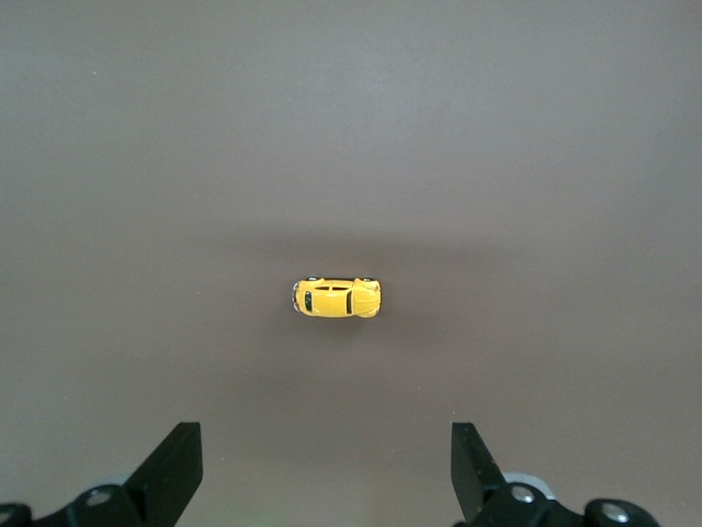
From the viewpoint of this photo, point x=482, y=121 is 48.5 centimetres away.
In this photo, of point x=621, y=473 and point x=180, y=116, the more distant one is point x=621, y=473.
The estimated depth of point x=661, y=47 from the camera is 45.6 centimetres.
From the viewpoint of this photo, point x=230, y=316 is 56.4 centimetres away.
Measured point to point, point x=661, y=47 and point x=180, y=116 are 54.4 centimetres apart.
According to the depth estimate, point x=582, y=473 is 59.6 centimetres from the camera.
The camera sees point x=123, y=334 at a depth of 57.9 centimetres.
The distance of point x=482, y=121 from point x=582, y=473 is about 50.4 centimetres.
